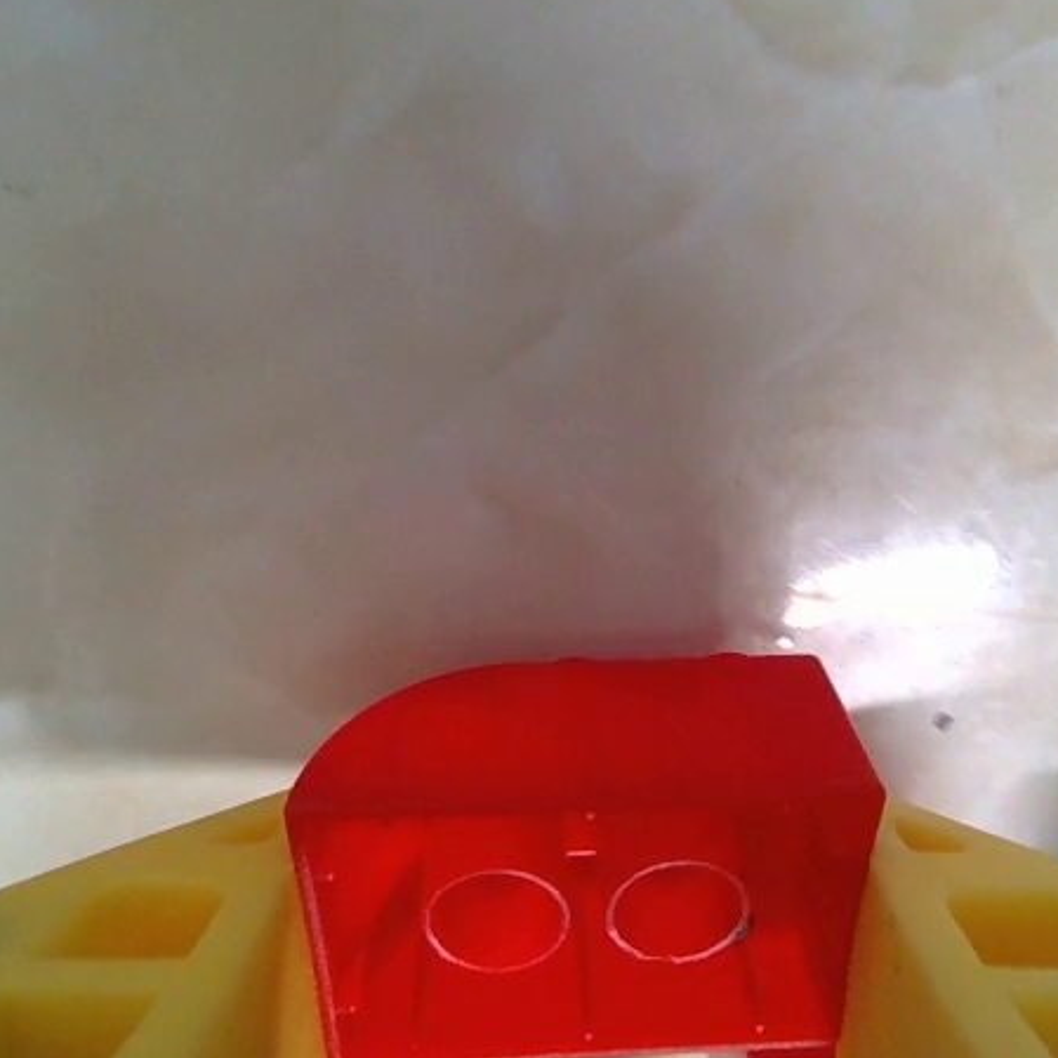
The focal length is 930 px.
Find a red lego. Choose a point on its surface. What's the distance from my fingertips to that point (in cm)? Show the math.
Where the fingertips would meet: pixel (588, 840), depth ≈ 9.4 cm
Red lego: pixel (573, 858), depth ≈ 7.6 cm
Ahead = object depth − fingertip depth = 7.6 − 9.4 = -1.8 cm
Right of the fingertips ≈ -0.1 cm
Down from the fingertips ≈ -0.5 cm
Distance = √(ahead² + right² + down²) = √((-1.8)² + (-0.1)² + (-0.5)²) = 1.9 cm
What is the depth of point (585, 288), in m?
0.082
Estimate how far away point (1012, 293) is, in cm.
8.7
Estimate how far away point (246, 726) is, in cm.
9.8
